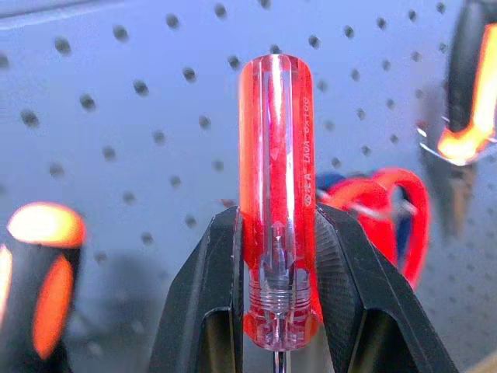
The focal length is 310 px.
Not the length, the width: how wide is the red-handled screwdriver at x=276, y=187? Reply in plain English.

Something like 2.3 cm.

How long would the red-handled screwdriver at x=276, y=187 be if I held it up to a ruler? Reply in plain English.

Somewhere around 9.0 cm.

